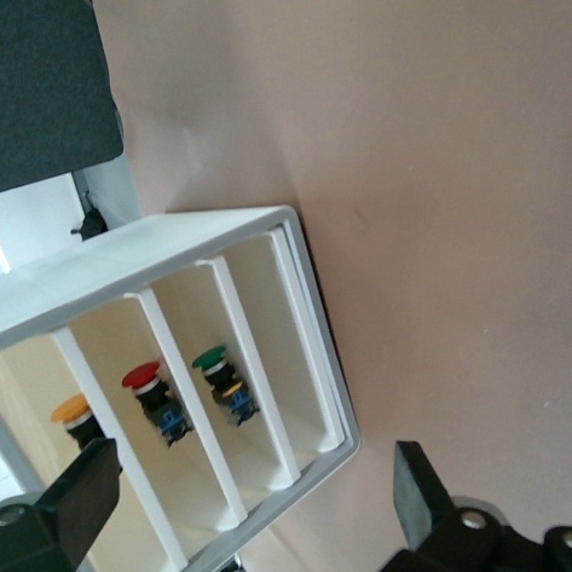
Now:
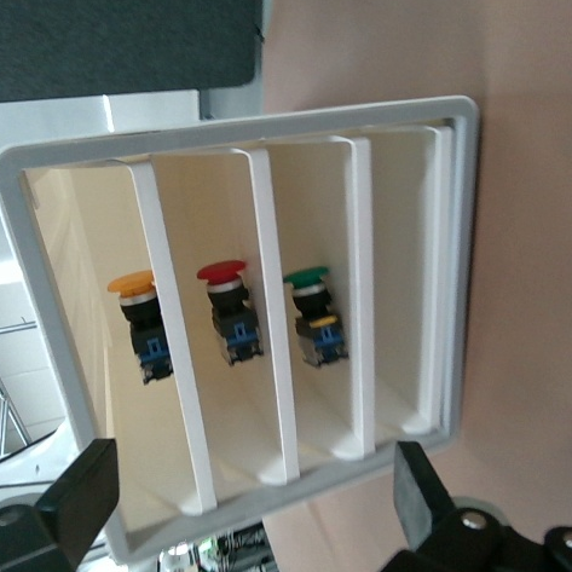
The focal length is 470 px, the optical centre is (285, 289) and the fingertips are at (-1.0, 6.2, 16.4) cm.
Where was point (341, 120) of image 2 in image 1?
[198, 253]
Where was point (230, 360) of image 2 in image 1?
[167, 443]
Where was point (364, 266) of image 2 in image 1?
[248, 343]
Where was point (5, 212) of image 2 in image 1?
out of view
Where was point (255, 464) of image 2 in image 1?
[211, 519]
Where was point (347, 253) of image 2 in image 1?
[234, 335]
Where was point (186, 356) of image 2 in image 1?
[130, 452]
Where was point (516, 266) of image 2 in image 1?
[353, 313]
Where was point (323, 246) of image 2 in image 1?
[216, 330]
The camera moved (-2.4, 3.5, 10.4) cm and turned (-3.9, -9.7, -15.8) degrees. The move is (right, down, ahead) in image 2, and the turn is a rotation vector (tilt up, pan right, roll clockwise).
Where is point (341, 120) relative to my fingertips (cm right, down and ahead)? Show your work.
Match in image 1: (198, 253)
Lens distortion: small
Without the rotation = (198, 253) rotated by (3.9, 9.7, 15.8) degrees = (295, 210)
Parallax in y = 210 − 120 = 90 px
Pixels from centre = 210 − 289 = -79 px
Depth = (focal length × move down − pixels from centre × move ahead) ÷ parallax = (470 × 3.5 − (-79) × 10.4) ÷ 90 = (1645 − (-821.6)) ÷ 90 = 2466.6 ÷ 90 = 27.4 cm
Right of the camera = (x − centre x) × depth ÷ focal length = (341 − 285) × 27.4 ÷ 470 = 3.3 cm
Down from the camera = (y − centre y) × depth ÷ focal length = (120 − 289) × 27.4 ÷ 470 = -9.9 cm
Offset = (right, down, depth) − fingertips = (3.3, -9.9, 27.4) − (-1.0, 6.2, 16.4) = (4.3, -16.1, 11.0) cm
Would closing now pinch that exact spot? no
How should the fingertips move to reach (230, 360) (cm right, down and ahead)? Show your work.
Match in image 1: (167, 443)
Lens distortion: small
Without the rotation = (167, 443) rotated by (3.9, 9.7, 15.8) degrees = (218, 379)
Parallax in y = 379 − 360 = 19 px
Pixels from centre = 379 − 289 = 90 px
Depth = (focal length × move down − pixels from centre × move ahead) ÷ parallax = (470 × 3.5 − 90 × 10.4) ÷ 19 = (1645 − 936) ÷ 19 = 709 ÷ 19 = 37.3 cm
Right of the camera = (x − centre x) × depth ÷ focal length = (230 − 285) × 37.3 ÷ 470 = -4.4 cm
Down from the camera = (y − centre y) × depth ÷ focal length = (360 − 289) × 37.3 ÷ 470 = 5.6 cm
Offset = (right, down, depth) − fingertips = (-4.4, 5.6, 37.3) − (-1.0, 6.2, 16.4) = (-3.4, -0.6, 20.9) cm
Would closing now pinch that exact spot? no
